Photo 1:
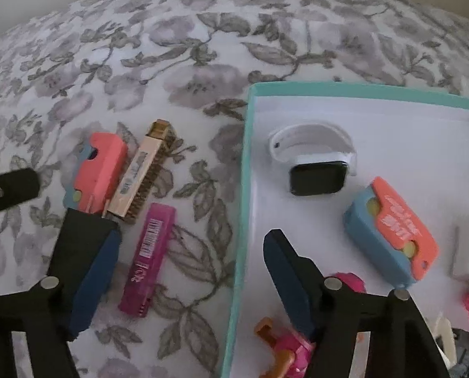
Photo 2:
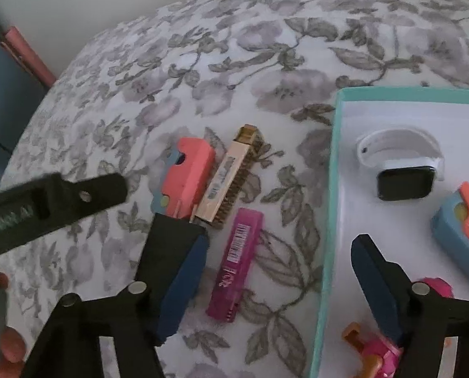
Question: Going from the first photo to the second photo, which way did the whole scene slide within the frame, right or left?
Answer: Right.

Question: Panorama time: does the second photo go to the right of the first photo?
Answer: No.

